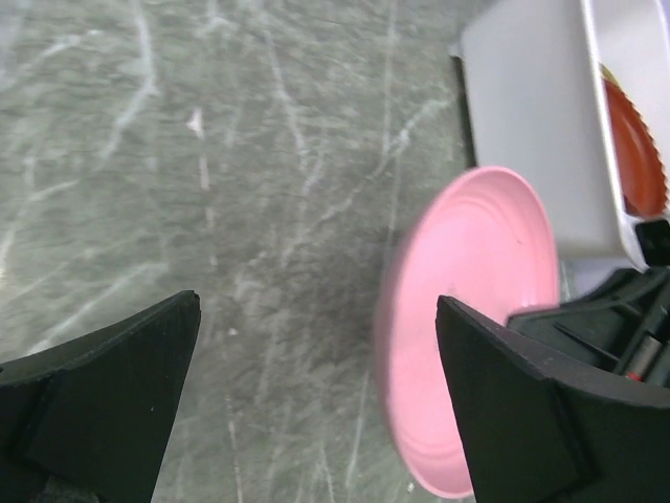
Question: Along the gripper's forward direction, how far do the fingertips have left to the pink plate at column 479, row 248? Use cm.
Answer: ~9.9 cm.

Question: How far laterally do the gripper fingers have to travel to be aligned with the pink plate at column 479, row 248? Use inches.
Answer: Right: 4.1 in.

